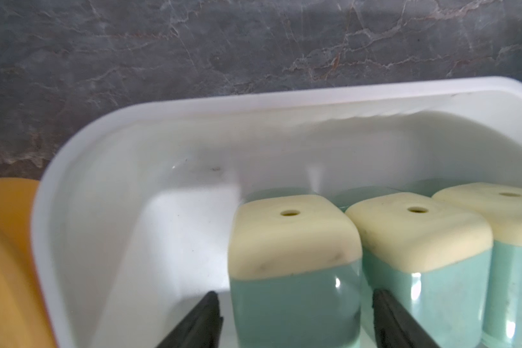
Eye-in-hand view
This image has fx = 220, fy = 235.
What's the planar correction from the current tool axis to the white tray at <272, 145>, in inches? left 0.6; up 1.7
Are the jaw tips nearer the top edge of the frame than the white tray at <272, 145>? no
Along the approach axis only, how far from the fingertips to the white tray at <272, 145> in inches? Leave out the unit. 3.2
